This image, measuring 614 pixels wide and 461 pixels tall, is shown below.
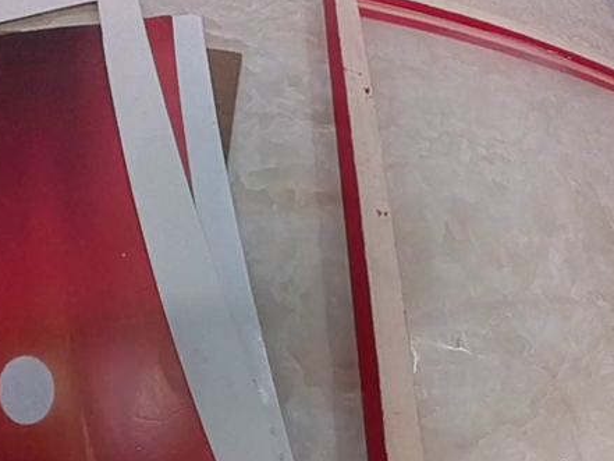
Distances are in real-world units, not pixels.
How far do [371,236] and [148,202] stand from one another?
0.098 m

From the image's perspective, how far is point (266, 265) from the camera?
0.213 metres

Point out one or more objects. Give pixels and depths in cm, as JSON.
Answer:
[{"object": "white mat", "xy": [190, 304], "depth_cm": 19.1}]

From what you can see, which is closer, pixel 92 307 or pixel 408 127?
pixel 92 307

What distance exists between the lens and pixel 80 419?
0.160 m

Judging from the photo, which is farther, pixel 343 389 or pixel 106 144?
pixel 106 144

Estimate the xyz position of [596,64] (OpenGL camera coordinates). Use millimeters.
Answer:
(249, 149, -361)

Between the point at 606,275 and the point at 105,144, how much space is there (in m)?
0.293

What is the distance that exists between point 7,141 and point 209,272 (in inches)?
4.75

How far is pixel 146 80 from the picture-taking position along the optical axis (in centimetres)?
23.9

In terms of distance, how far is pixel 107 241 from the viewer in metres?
0.195

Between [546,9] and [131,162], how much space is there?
1.373ft

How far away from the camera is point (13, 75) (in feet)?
0.731

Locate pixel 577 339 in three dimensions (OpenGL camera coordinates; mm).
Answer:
(148, -58, -237)

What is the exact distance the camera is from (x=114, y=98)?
229 mm

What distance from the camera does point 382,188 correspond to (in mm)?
224

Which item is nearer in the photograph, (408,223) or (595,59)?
(408,223)

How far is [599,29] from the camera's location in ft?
1.433
